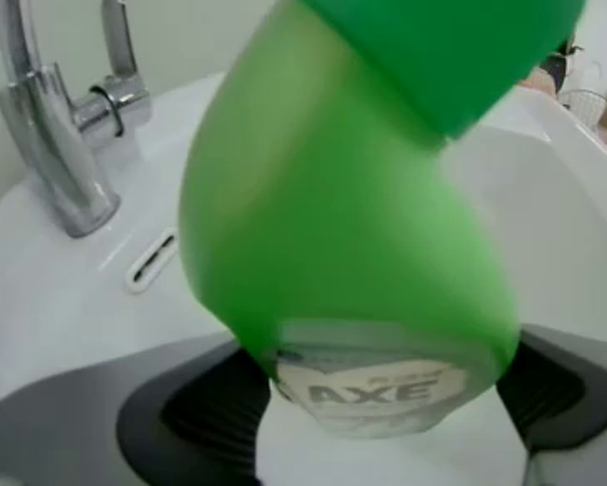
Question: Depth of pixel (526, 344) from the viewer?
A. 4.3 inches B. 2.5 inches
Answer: B

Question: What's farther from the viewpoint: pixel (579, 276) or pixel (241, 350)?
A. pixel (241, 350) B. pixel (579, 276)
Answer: B

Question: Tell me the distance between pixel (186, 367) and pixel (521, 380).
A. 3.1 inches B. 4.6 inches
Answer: B

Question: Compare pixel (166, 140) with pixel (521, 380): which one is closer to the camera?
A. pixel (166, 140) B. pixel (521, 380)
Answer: B

